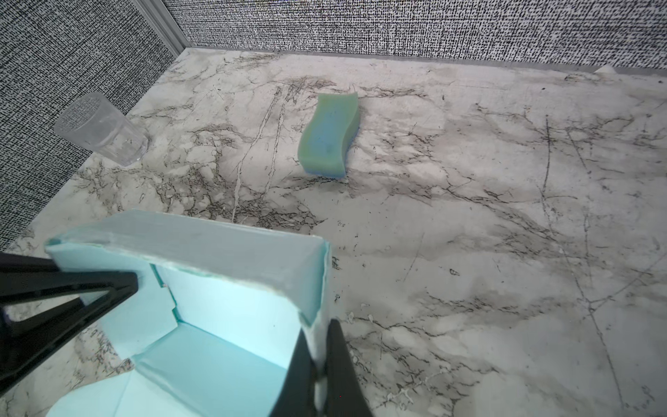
[request] What depth does the camera see the green sponge at?
A: 45.3 centimetres
B: 19.4 centimetres
C: 29.7 centimetres
D: 12.7 centimetres
[reply] C
[request] Looking at the green sponge, how wide is it?
A: 11.3 centimetres
B: 37.3 centimetres
C: 20.5 centimetres
D: 6.2 centimetres
[reply] D
[request] How far does the green sponge extend at its longest?
A: 105.9 centimetres
B: 23.6 centimetres
C: 50.0 centimetres
D: 11.1 centimetres
[reply] D
